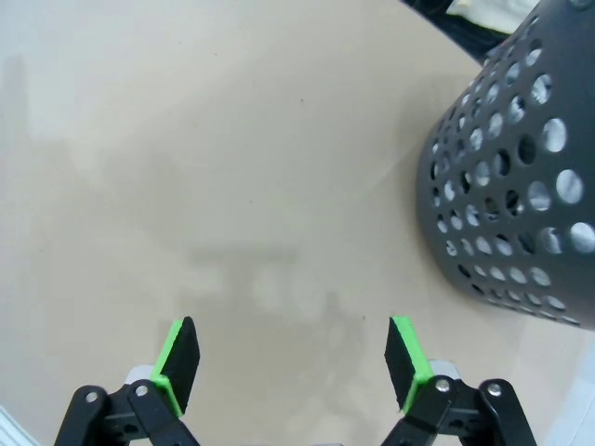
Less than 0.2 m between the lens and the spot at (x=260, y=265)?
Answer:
no
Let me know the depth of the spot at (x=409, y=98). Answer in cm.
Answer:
29.9 cm
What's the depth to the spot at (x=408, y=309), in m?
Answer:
0.273 m
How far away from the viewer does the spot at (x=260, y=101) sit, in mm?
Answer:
270 mm
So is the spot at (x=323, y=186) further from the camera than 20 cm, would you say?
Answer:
yes
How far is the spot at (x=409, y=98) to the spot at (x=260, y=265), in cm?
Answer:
21.2 cm
